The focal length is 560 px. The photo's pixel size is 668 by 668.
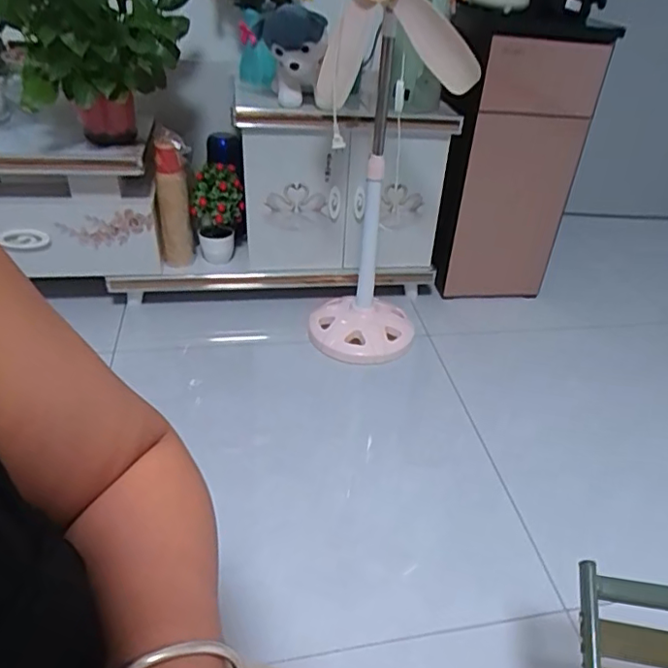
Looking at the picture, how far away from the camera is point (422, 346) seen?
150.8 cm

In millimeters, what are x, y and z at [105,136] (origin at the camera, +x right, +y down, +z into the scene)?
(-504, -437, 1320)

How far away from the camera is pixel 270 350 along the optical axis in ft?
5.149

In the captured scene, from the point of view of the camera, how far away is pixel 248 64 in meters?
1.420

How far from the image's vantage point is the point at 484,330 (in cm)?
157.6

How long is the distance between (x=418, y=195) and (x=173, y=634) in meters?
1.379

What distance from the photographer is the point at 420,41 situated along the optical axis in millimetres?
972

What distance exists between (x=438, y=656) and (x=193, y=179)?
1.161 m

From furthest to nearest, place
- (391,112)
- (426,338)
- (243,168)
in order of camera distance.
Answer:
(426,338) → (243,168) → (391,112)

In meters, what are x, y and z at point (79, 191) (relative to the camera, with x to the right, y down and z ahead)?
(-0.574, -0.322, 1.352)

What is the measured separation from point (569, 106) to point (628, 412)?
967 mm

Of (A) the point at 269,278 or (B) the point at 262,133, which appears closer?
(B) the point at 262,133

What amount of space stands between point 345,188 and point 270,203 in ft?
0.609

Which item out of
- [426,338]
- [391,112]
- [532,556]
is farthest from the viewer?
[426,338]

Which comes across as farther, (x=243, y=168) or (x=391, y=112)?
(x=243, y=168)

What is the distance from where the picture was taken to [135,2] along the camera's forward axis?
1178 millimetres

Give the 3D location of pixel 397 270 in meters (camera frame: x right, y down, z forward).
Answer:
(0.180, -0.177, 1.567)

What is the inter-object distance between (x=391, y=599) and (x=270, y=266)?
908 millimetres

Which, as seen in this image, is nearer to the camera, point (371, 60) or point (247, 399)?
point (371, 60)

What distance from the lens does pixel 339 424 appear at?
1.563 meters

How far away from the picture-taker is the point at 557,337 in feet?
4.918

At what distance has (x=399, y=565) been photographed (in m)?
1.420

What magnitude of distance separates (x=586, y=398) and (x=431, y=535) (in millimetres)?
509
